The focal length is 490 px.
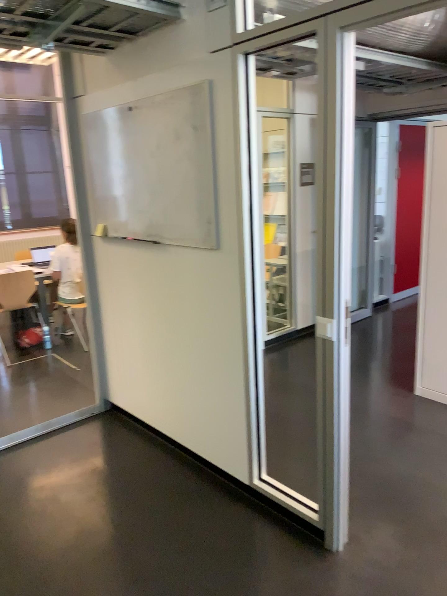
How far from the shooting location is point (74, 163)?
3.20 meters

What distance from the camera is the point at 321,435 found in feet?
6.83

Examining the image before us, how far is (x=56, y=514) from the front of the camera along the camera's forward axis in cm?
248

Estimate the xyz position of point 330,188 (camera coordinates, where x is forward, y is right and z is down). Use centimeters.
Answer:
(179, 39, -37)

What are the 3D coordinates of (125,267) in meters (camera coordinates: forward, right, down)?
(3.05, -0.60, -0.15)

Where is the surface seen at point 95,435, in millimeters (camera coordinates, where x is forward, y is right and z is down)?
(3238, -832, 943)

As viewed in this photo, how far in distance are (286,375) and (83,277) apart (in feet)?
5.73

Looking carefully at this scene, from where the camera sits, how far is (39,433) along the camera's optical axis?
3229mm

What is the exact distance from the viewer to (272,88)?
14.8 ft

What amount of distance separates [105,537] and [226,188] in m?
1.71

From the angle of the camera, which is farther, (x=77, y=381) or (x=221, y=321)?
(x=77, y=381)

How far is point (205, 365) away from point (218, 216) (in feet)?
2.64

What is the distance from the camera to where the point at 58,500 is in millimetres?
2590

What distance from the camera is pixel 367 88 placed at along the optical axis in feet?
14.1

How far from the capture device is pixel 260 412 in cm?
249

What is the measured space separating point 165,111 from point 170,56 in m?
0.25

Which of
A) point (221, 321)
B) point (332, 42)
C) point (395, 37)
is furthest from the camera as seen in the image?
point (395, 37)

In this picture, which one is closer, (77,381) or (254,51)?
(254,51)

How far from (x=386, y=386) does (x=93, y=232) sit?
241 centimetres

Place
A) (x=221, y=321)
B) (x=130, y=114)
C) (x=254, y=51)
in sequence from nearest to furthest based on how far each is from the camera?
(x=254, y=51)
(x=221, y=321)
(x=130, y=114)

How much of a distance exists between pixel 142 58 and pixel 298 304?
9.86 ft

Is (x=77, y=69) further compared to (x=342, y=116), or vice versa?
(x=77, y=69)

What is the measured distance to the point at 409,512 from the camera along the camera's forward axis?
238cm
